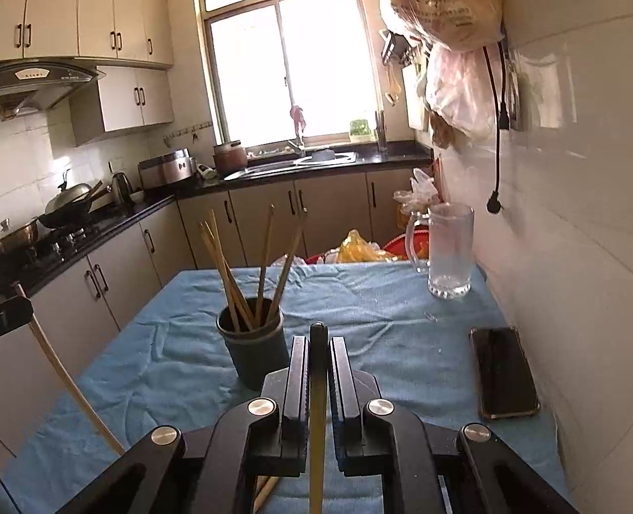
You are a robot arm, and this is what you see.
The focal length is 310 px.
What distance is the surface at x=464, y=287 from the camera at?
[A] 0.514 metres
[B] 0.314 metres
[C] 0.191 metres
A
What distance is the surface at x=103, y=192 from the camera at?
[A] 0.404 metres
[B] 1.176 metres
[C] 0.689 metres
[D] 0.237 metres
B
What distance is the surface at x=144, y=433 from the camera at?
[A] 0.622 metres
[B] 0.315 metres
B
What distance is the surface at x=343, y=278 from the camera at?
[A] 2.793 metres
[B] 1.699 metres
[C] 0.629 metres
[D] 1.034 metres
C
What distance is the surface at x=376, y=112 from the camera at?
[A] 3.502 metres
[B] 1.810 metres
B
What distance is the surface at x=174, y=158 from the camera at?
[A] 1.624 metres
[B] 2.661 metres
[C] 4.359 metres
A
